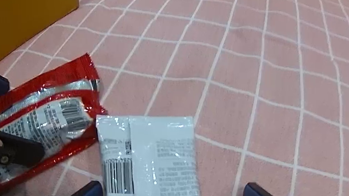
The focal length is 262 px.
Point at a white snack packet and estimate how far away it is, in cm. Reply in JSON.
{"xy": [149, 168], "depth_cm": 14.5}
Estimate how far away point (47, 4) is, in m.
0.243
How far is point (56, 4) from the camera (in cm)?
25.4
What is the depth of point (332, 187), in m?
0.157
